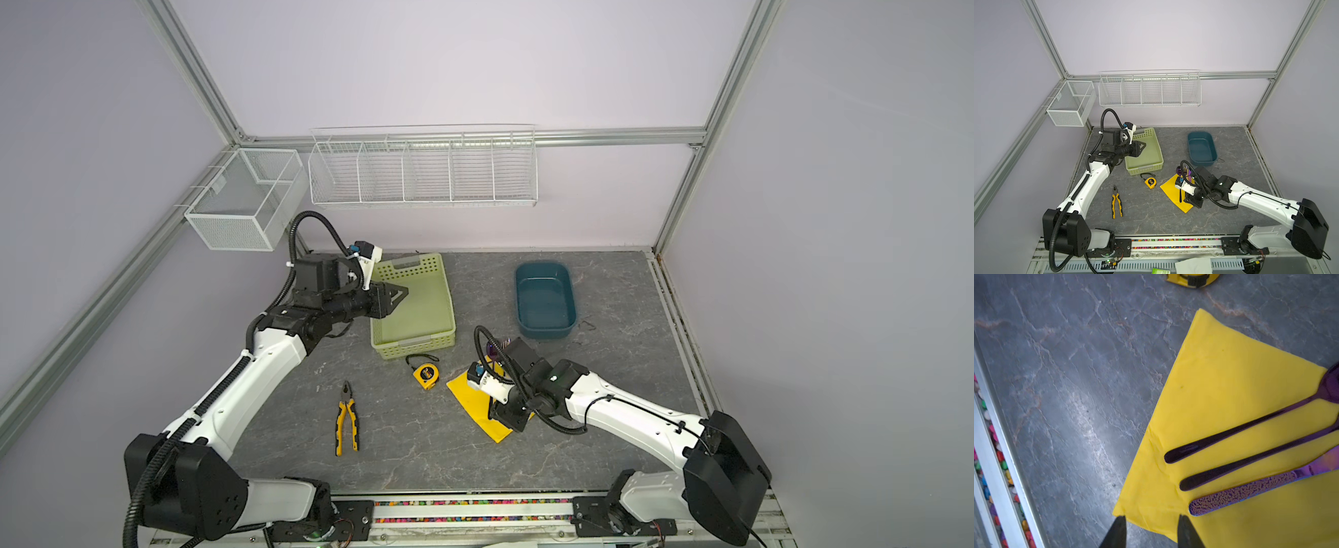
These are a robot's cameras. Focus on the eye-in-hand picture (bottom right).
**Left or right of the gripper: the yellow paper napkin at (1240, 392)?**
For the yellow paper napkin at (1240, 392), it's right.

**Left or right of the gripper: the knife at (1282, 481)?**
For the knife at (1282, 481), it's right.

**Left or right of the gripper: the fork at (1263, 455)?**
For the fork at (1263, 455), it's right.

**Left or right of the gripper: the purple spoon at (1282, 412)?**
For the purple spoon at (1282, 412), it's right.

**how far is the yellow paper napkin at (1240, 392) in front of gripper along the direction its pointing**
10.9cm or so.

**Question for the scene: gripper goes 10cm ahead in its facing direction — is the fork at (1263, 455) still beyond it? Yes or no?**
no

